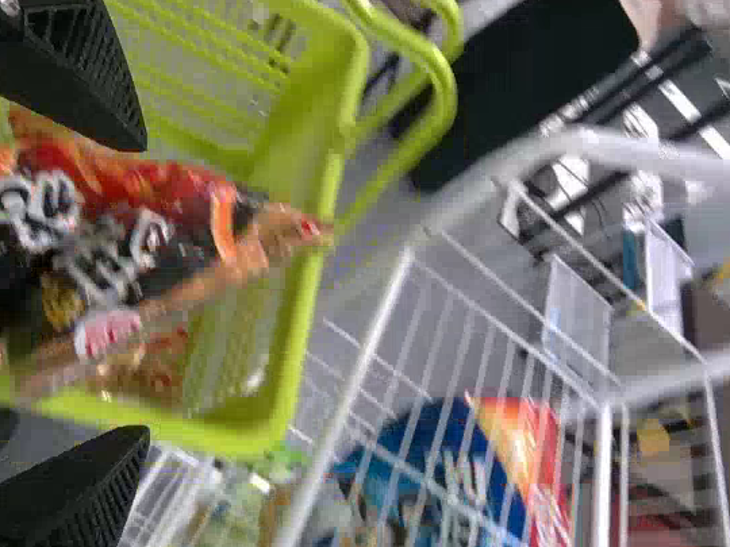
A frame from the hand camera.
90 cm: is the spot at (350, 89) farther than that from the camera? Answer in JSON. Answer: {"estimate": false}
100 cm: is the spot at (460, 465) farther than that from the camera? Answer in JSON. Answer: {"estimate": false}
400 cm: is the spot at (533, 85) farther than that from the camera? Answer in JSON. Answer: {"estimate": false}
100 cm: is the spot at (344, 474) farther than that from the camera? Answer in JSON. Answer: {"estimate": false}
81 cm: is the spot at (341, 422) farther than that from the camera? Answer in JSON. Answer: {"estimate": false}
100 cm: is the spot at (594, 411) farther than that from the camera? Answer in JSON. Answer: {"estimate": false}
